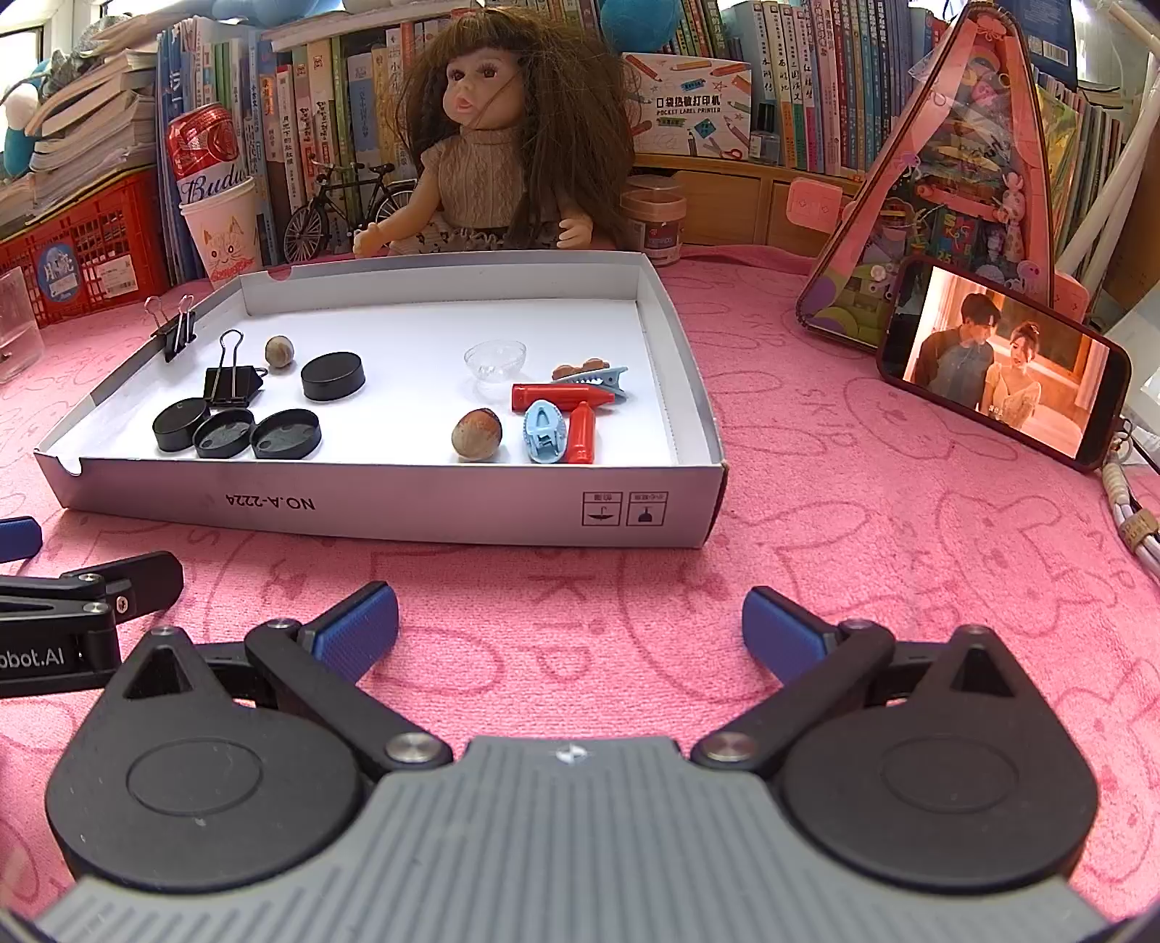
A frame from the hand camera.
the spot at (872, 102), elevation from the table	0.181 meters
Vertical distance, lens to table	0.135 meters
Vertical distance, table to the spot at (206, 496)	0.019 meters
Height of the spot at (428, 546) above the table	0.000 meters
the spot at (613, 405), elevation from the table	0.000 meters
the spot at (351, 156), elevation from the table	0.092 meters
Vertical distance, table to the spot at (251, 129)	0.144 meters
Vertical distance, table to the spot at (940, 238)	0.087 meters
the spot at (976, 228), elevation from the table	0.102 meters
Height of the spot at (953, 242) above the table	0.088 meters
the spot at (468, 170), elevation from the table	0.080 meters
